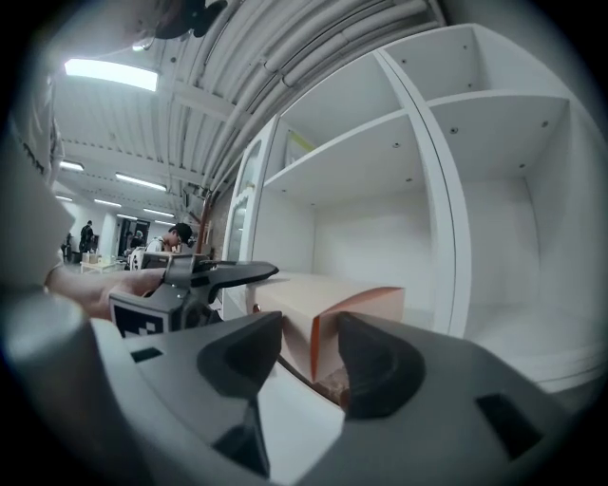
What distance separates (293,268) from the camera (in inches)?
18.36

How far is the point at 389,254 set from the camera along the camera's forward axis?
35.1 centimetres

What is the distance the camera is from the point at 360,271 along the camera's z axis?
0.400m

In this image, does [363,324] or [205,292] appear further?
[205,292]

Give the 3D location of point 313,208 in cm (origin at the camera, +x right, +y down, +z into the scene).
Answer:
(2.1, -12.3, 53.8)

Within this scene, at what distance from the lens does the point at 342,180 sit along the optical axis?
341 millimetres

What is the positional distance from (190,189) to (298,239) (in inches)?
143.50

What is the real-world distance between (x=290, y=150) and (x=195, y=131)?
214.5cm

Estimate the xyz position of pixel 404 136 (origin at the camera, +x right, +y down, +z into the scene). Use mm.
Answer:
(159, -172, 178)

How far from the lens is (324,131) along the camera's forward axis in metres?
0.499

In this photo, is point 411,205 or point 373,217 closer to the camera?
point 411,205

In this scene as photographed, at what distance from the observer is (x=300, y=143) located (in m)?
0.483

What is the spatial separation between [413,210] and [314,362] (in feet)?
1.290

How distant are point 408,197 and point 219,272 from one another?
44.2cm

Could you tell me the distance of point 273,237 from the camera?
419 millimetres

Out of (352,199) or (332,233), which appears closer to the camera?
(352,199)

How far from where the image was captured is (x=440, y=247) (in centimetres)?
11.0
